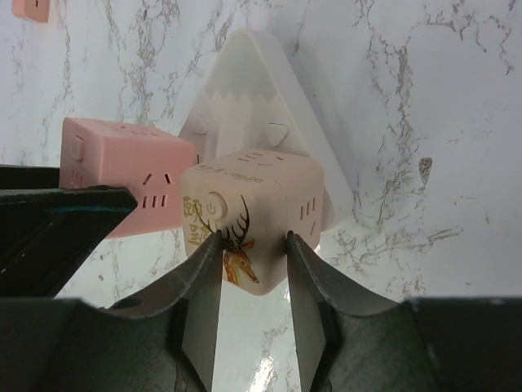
> Imagine a barrier running down the left edge of the frame. Which would be nearer to it sideways, the pink socket block at x=142, y=158 or the deer-printed block at x=254, y=195?
the pink socket block
> Keeping the pink socket block at x=142, y=158 visible while masking the deer-printed block at x=254, y=195, from which side of the image should a card slide in: left or right?
right
